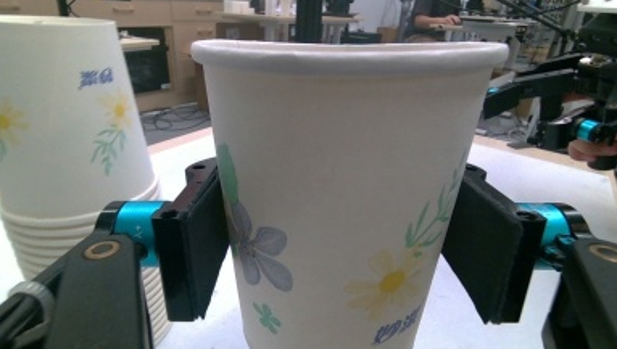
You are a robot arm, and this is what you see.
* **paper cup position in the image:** <345, 203>
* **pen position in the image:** No pen in this image.
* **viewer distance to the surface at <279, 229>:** 72 millimeters.
